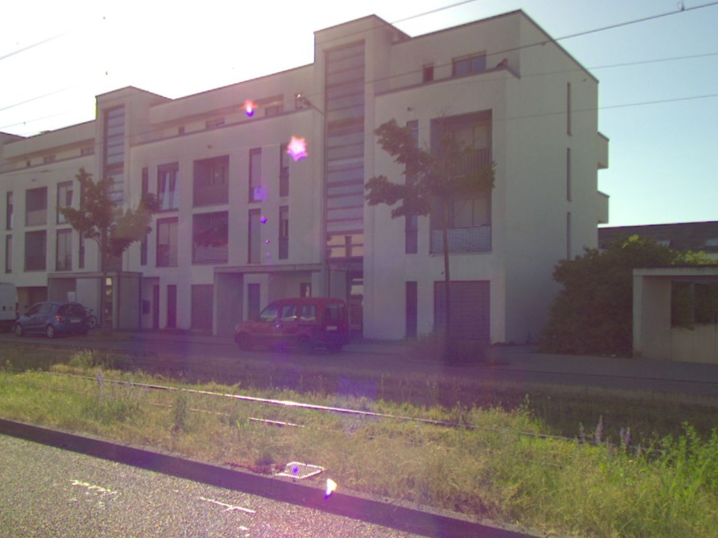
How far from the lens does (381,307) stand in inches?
1141

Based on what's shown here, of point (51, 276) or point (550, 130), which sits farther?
point (51, 276)

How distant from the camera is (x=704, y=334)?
2688 centimetres

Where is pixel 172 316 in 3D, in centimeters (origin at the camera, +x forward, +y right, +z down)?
(3577, -965, 239)

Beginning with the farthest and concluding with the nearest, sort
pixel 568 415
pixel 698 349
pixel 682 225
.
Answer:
1. pixel 682 225
2. pixel 698 349
3. pixel 568 415

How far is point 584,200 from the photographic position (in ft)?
114

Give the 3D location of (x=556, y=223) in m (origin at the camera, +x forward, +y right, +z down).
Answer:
(31.24, 8.19, -1.85)

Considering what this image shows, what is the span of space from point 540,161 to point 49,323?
2132 cm

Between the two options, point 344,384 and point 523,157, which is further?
point 523,157

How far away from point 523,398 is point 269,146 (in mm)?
23073

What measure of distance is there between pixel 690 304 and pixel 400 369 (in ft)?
41.9

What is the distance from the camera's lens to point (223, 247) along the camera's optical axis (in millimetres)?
33905

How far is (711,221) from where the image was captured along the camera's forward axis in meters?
71.6

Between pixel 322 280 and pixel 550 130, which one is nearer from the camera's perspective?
pixel 322 280

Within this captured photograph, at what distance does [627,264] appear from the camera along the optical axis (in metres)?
25.8

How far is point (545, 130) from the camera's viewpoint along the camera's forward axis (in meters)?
30.3

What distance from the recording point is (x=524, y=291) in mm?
27832

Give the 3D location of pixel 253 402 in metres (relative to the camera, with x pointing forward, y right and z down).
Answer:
(10.44, -1.58, 1.94)

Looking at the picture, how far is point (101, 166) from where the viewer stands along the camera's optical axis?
39376 mm

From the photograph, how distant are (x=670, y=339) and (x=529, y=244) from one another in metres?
6.60

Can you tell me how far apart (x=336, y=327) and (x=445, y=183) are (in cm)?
538

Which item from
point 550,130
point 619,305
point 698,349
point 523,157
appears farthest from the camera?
point 550,130

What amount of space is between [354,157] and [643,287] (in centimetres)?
1314
